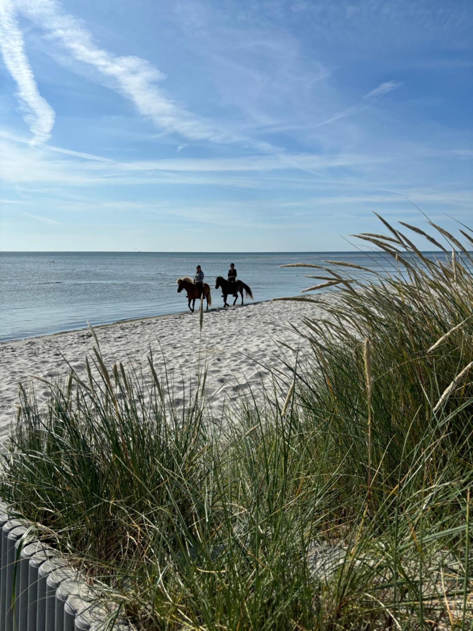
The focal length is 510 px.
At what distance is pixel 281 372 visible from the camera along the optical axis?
8.75 feet

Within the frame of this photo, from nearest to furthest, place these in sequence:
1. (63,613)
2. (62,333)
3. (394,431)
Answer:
(63,613), (394,431), (62,333)

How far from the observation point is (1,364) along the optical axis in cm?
1036

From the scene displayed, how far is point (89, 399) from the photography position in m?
6.99

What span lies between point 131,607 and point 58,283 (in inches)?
1752

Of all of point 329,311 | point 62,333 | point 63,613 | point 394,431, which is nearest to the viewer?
point 63,613

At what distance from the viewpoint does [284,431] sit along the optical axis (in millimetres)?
1932

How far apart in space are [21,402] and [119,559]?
2203 mm

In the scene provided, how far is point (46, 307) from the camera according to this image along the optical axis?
25.5 meters

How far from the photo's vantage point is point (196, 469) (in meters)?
2.47

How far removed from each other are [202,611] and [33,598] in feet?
3.61

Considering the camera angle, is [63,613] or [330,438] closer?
[63,613]

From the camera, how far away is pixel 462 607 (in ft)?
5.14

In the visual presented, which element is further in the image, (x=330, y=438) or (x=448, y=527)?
(x=330, y=438)

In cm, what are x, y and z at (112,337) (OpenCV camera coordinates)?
(-329, 58, 1356)

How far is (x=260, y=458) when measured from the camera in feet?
7.61

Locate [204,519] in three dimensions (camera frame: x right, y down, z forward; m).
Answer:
(-0.14, 0.90, 2.27)

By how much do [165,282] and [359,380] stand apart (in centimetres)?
4348

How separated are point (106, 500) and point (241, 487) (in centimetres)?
57

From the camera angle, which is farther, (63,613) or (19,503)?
(19,503)

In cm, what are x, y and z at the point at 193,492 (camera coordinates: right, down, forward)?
(-19, 78, 227)

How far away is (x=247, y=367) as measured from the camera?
28.6 feet

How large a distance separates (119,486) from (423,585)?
1.27 meters
